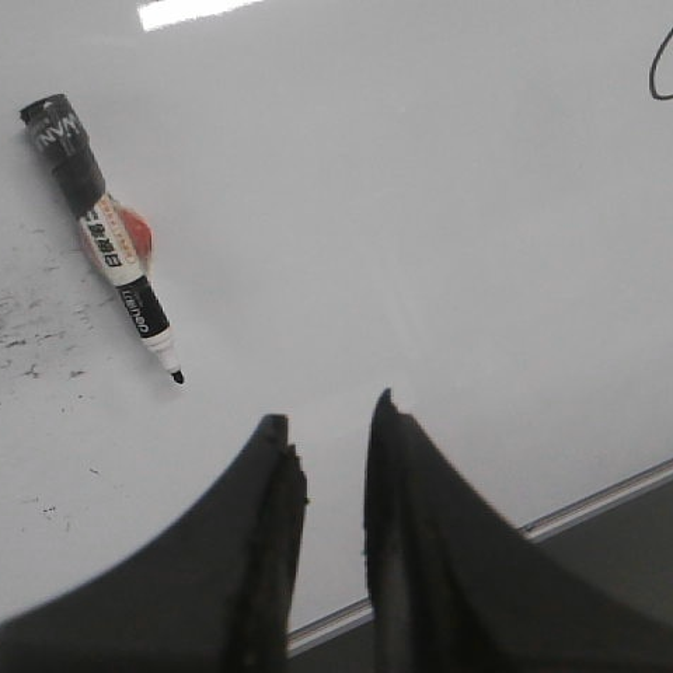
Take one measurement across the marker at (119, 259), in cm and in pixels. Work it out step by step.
Physical size ≈ 14.1 cm
Opposite edges: (42, 99), (180, 384)
Size in the image = √((180 - 42)² + (384 - 99)²) = 317 px
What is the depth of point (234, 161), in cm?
33.0
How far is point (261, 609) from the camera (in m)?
0.079
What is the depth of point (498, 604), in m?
0.066
